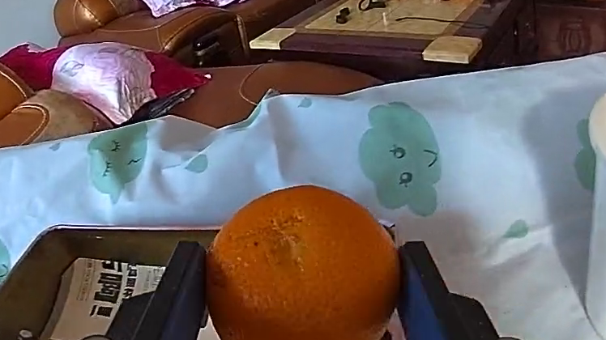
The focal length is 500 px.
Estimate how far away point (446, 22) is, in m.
1.537
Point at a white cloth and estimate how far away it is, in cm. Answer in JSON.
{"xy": [505, 142], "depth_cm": 25.4}
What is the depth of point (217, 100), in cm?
145.8
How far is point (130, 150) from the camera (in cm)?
30.7
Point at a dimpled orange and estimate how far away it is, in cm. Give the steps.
Pixel: (302, 270)
Endpoints: (206, 281), (399, 281)
Size in pixels = 399 - 206 = 193 px
Physical size ≈ 4.3 cm
Depth = focal length · physical size / size in pixels = 500 · 4.3 / 193 = 11.1 cm
